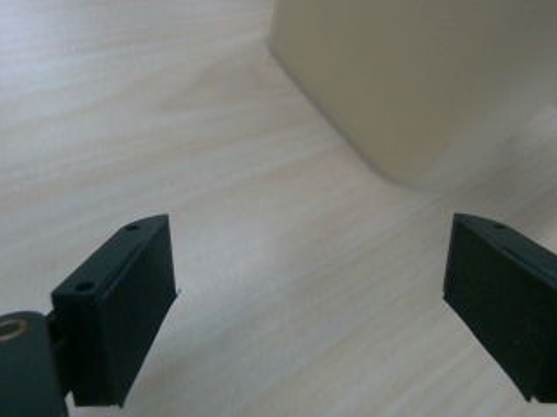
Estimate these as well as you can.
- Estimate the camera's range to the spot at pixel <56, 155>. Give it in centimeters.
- 15.6 cm
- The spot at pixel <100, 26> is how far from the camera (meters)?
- 0.203 m
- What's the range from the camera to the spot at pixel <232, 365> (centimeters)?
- 13.1 cm
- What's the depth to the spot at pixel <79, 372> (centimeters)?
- 6.6 cm
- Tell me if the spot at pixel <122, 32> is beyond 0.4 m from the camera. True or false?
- False
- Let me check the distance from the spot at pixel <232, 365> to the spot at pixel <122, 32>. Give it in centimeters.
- 18.3 cm
